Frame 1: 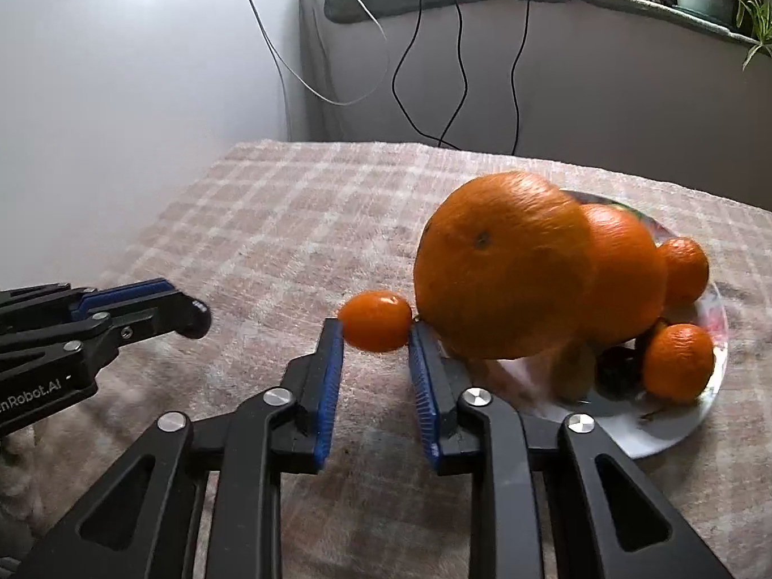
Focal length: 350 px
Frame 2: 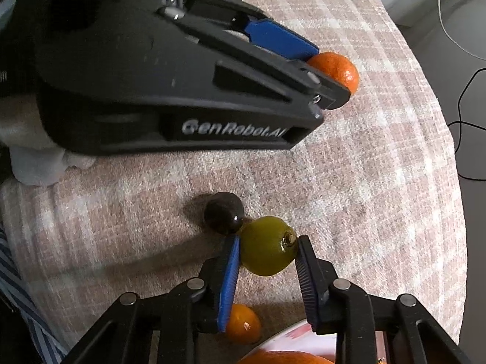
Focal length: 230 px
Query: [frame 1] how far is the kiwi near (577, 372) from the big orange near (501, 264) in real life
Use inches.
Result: 2.9 inches.
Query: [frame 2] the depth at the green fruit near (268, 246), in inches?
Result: 4.3 inches.
